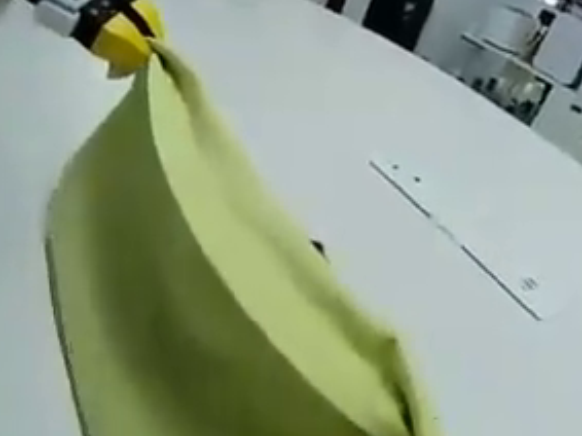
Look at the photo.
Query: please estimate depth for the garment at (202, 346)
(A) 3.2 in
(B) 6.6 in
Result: B
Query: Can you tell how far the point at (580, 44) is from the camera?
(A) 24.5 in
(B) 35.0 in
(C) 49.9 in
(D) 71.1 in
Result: D
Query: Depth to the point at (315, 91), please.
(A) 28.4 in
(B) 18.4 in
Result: A
